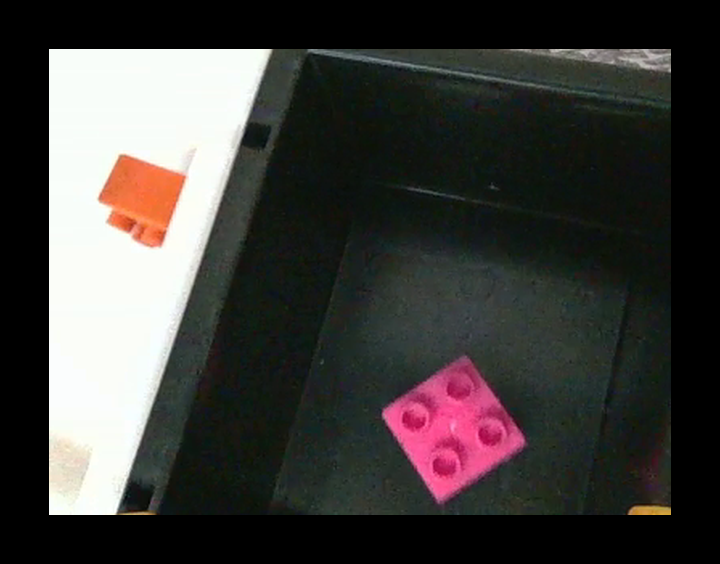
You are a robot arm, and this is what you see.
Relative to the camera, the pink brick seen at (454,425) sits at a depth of 19.1 centimetres.
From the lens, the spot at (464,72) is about 15.2 centimetres away.
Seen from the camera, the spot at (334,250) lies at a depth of 21.1 centimetres.
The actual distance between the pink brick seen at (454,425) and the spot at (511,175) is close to 8.0 centimetres.
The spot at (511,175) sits 19.5 centimetres from the camera.
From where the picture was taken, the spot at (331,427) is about 20.8 centimetres away.
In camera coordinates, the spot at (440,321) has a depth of 21.2 centimetres.
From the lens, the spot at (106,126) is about 24.9 centimetres away.
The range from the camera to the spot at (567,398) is 19.8 centimetres.
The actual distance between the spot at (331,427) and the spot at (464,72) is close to 11.9 centimetres.
